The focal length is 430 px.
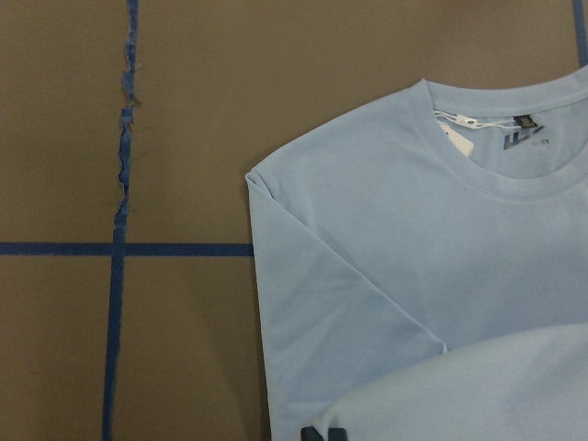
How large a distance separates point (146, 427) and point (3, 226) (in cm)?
19.0

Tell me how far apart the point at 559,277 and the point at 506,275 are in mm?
45

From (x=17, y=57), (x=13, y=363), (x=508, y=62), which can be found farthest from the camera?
(x=508, y=62)

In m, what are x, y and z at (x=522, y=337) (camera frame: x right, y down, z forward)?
(0.129, 0.065, 0.241)

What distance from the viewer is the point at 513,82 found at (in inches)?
14.65

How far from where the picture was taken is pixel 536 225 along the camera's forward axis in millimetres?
353

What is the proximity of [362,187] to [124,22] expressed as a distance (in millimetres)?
243

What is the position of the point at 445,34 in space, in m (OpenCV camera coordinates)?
(0.132, -0.166, 0.375)

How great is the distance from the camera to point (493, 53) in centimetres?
37.5

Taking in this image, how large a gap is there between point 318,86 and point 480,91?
0.141 meters

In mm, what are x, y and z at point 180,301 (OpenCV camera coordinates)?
(-88, 61, 332)

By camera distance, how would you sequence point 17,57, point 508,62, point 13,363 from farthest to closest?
point 508,62, point 17,57, point 13,363

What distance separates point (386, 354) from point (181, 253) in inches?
7.02

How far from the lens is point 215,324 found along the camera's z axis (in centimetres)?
33.1

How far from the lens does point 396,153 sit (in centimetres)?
35.5

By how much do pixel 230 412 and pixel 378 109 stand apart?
0.268 m

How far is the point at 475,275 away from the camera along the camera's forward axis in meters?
0.345

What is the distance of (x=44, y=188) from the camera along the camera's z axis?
0.337 metres

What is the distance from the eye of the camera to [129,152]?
1.129 ft

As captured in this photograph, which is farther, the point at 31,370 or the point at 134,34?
the point at 134,34

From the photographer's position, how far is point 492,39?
37.7cm

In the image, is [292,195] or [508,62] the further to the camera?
[508,62]
